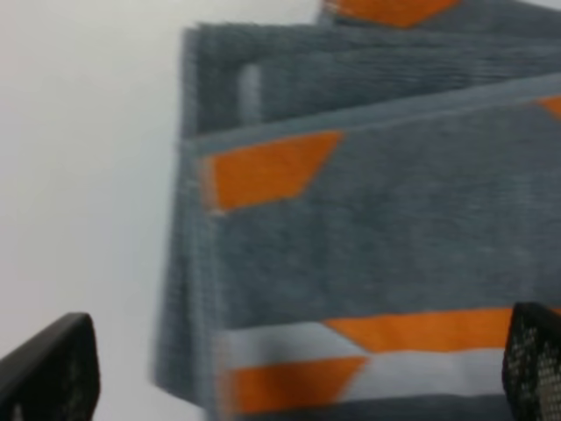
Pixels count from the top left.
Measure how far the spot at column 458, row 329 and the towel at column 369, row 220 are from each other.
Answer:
5.2 centimeters
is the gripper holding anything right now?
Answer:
no, its fingers look open with nothing gripped between them.
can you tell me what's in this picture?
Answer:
dark grey folded cloths with orange and light grey patches lie on a pale surface, with two black gripper fingertips at the lower corners.
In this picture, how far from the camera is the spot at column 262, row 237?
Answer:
20.8 centimeters
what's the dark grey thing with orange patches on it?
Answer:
it looks like a folded cloth or towel.
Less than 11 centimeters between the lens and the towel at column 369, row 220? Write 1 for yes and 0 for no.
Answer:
0
